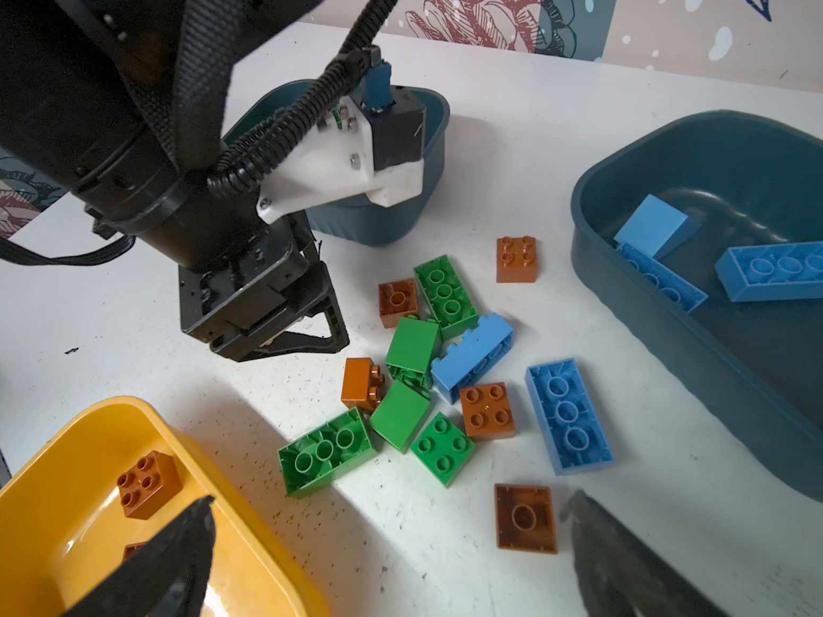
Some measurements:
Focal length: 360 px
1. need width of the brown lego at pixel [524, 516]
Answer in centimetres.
Approximately 3.2 centimetres.
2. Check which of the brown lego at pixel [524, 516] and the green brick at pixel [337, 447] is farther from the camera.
The green brick.
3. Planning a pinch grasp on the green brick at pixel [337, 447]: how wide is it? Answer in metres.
Approximately 0.035 metres.
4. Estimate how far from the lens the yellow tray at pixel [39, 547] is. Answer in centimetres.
Approximately 26.0 centimetres.
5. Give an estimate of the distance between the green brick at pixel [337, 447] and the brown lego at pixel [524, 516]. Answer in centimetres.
Approximately 12.7 centimetres.
